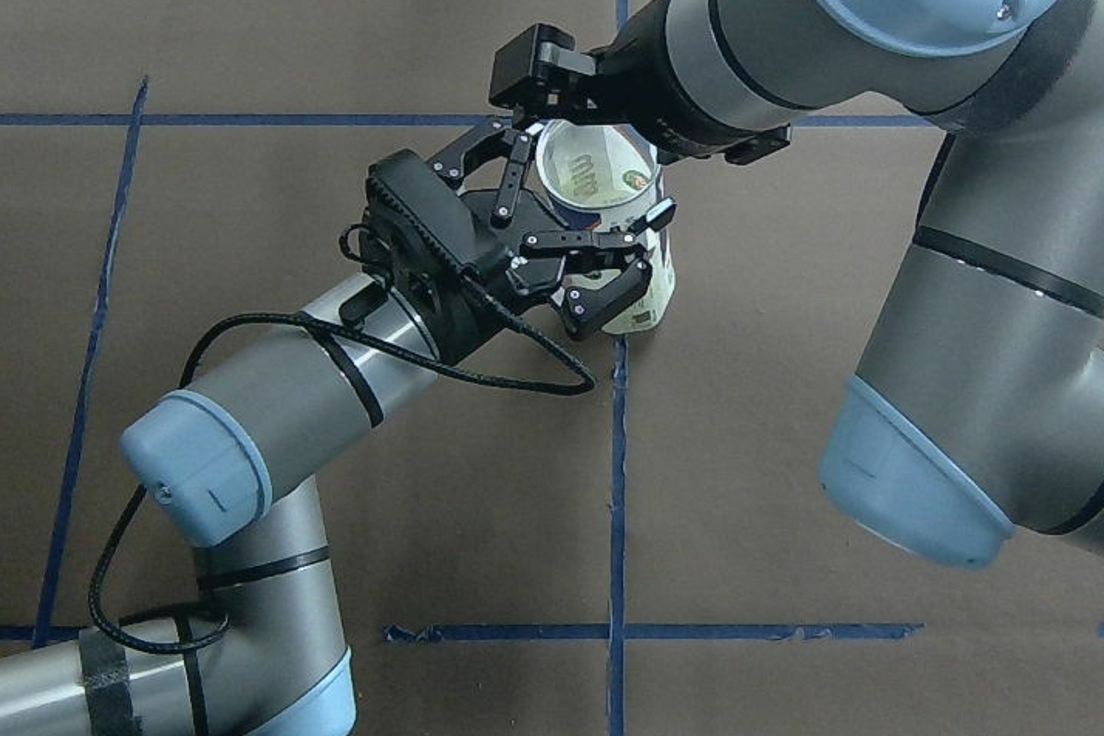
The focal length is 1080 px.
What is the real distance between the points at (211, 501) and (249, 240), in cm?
37.5
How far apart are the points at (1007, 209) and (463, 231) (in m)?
0.27
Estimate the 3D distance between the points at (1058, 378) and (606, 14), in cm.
63.1
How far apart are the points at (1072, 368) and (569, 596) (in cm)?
47.8
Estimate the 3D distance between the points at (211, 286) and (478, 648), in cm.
34.7
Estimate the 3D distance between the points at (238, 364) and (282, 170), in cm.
36.6
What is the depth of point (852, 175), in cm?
88.6
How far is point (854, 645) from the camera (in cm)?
75.5
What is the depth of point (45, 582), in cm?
76.2
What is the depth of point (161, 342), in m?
0.82
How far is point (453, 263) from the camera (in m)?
0.53
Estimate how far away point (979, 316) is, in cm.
37.6
